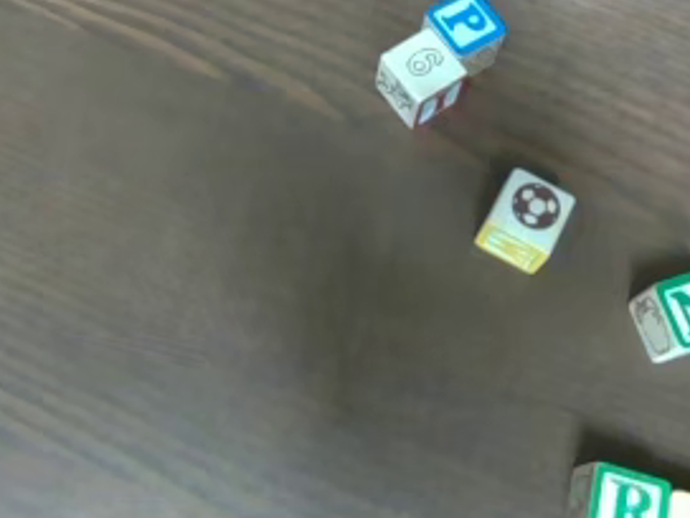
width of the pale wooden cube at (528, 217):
3 cm
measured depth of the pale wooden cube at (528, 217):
35 cm
